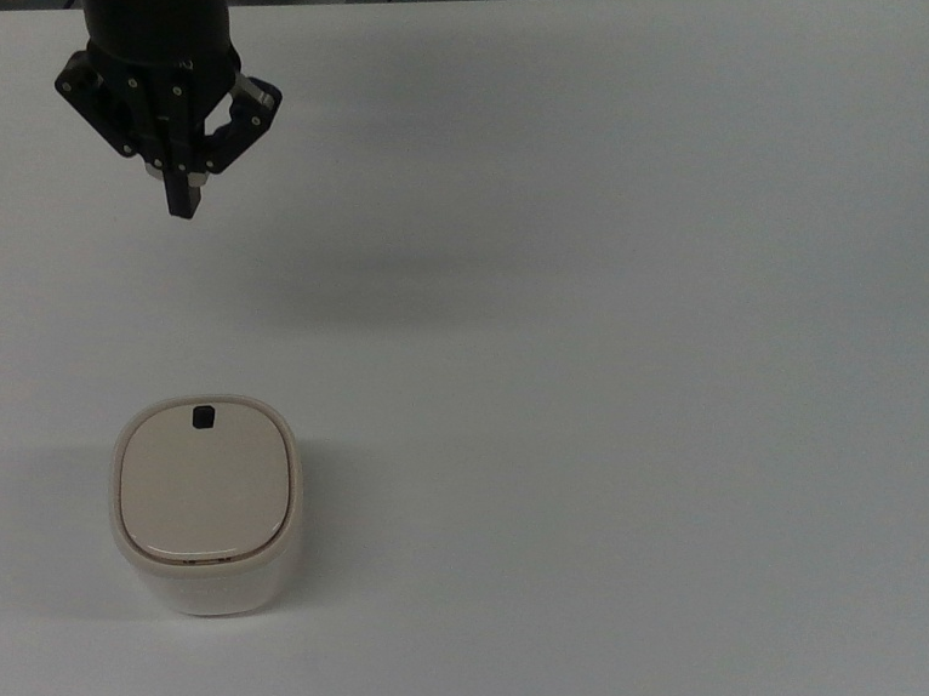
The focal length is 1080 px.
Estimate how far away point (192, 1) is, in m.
0.531
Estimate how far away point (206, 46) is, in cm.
55.5
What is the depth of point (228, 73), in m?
0.576
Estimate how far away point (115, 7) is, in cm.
52.5
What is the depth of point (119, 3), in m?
0.522
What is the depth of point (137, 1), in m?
0.520
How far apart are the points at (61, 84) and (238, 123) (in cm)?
10.3
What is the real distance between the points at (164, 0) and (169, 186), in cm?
14.5
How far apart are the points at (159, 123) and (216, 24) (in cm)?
8.2
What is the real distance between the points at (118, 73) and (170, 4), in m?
0.078
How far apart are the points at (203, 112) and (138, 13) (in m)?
0.080
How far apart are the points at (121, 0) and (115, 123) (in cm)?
10.8
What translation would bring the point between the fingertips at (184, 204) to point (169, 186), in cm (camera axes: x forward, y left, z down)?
-2.5, 0.5, -0.6
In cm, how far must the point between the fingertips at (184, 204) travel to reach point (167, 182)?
2.9
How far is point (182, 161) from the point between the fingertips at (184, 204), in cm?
4.8
